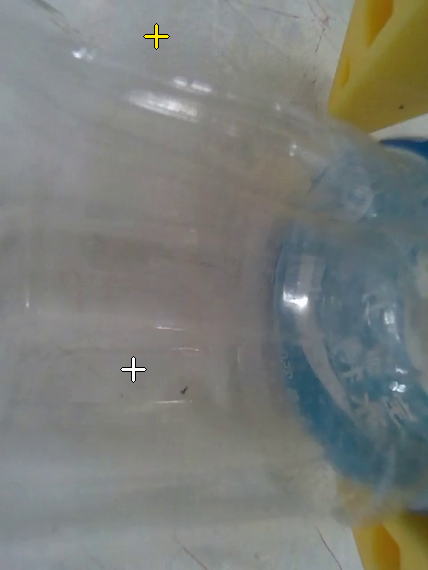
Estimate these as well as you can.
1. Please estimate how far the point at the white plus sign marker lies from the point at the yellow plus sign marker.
8.2cm
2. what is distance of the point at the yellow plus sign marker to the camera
8.5cm
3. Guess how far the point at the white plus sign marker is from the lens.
8.6cm
